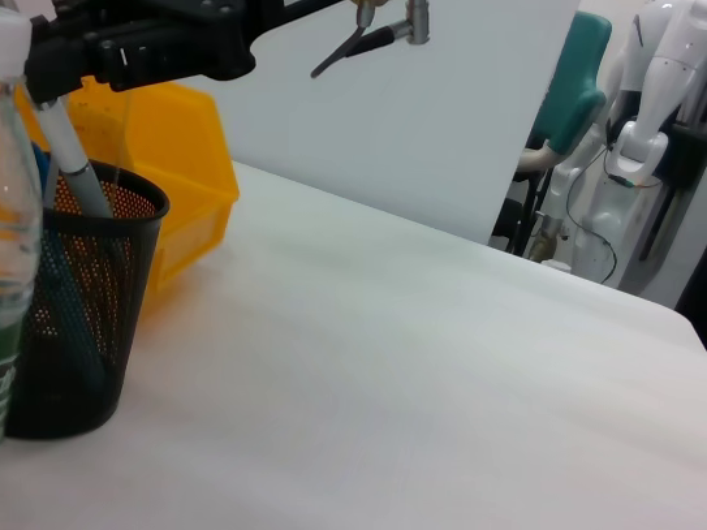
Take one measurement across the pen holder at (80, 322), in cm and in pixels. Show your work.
Real size ~ 12.5 cm
Opposite edges: (47, 438), (116, 170)
Apparent size = sqrt((116 - 47)**2 + (438 - 170)**2) = 277 px
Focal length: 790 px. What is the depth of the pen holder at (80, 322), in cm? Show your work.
Depth = focal length * real size / apparent size = 790 * 12.5 / 277 = 35.6 cm
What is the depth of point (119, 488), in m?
0.324
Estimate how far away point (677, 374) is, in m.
0.615
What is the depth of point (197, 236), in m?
0.488
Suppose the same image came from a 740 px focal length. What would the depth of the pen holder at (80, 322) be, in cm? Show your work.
Depth = focal length * real size / apparent size = 740 * 12.5 / 277 = 33.4 cm
